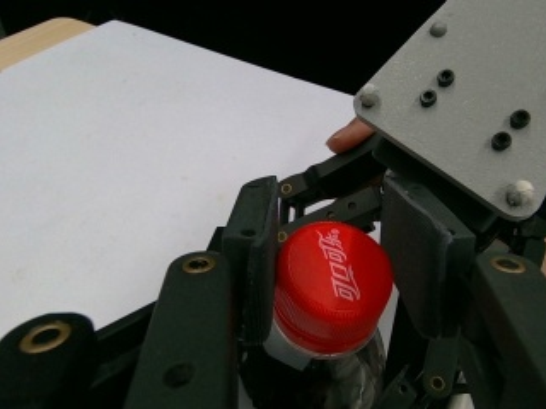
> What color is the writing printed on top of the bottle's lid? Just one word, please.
White
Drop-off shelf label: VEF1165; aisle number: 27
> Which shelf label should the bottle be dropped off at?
The bottle should go to the shelf labelled VEF1165.
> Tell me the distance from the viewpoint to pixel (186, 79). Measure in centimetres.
It's about 49.4 centimeters away.
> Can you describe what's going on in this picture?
A black gripper has its two padded jaws on either side of the top of a Coca-Cola bottle with a red cap. A large white surface lies behind it, and a grey plate with bolts is at the upper right. A bit of someone's finger shows just below the plate.
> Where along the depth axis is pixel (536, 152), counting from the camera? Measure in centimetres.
It's roughly 8.7 centimeters from the lens.
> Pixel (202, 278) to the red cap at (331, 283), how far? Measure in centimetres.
Close to 3.8 centimeters.
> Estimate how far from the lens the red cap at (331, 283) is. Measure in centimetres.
9.5 centimeters, roughly.
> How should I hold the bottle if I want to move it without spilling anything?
Keep it upright with a steady, gentle grip, and make sure the cap is screwed on tight.
